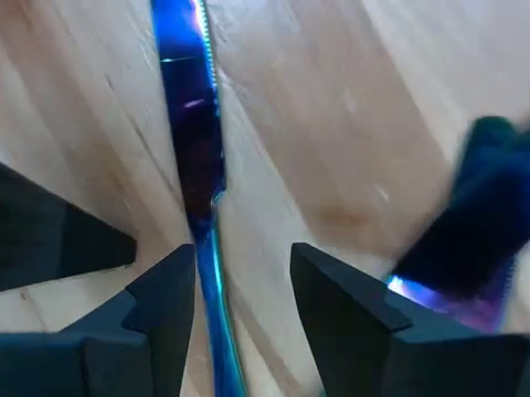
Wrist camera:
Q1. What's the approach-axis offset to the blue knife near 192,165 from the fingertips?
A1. 30 mm.

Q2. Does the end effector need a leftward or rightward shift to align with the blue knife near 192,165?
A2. Left.

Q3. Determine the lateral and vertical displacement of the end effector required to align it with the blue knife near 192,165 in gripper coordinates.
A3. Left 18 mm; up 22 mm.

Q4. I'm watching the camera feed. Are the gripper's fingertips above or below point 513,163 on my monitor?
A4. Below.

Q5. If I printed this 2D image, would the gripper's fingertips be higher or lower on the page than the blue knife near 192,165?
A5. Lower.

